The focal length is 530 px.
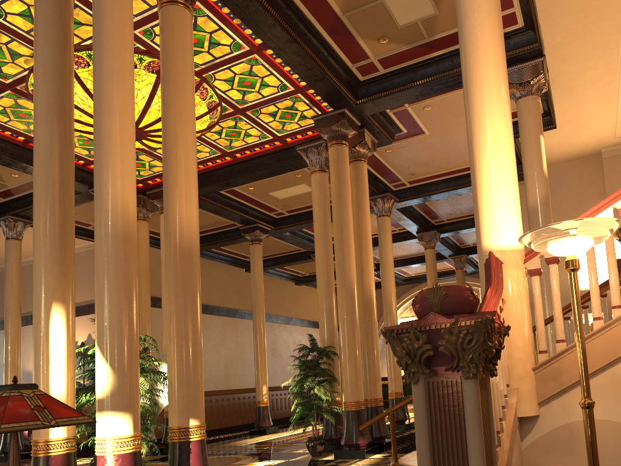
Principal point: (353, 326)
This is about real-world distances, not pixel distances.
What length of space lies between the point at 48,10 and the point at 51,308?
9.66ft

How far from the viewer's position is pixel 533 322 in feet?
43.5

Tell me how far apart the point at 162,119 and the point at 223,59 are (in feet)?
9.94

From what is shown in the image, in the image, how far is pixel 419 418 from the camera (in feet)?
7.40

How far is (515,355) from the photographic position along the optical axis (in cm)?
382

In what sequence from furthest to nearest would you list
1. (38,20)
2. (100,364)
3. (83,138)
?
(83,138), (38,20), (100,364)

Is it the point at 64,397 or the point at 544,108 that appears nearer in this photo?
the point at 64,397

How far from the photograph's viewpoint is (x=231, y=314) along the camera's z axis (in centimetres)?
1970

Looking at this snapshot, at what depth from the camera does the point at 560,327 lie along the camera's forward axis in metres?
3.83

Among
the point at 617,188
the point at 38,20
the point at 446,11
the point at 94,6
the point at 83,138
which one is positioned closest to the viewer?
the point at 94,6

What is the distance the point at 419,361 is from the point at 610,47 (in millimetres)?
8783

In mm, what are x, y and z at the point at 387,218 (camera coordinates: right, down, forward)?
(868, -2740, 13350)

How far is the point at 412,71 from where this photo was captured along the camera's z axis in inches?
334

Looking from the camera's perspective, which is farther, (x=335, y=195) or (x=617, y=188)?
(x=617, y=188)

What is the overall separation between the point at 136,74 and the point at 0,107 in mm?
2881

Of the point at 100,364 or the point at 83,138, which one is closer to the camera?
the point at 100,364

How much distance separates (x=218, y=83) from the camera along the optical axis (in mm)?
8520

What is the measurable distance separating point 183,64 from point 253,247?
374 inches

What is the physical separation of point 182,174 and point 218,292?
14152 mm

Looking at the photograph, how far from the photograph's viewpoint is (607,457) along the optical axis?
12.0 feet

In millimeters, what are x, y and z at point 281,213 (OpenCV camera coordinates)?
(-2078, -3257, 15108)

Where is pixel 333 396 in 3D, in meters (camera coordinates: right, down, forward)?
(-0.33, 1.29, 9.78)

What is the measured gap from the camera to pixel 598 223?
9.50 ft
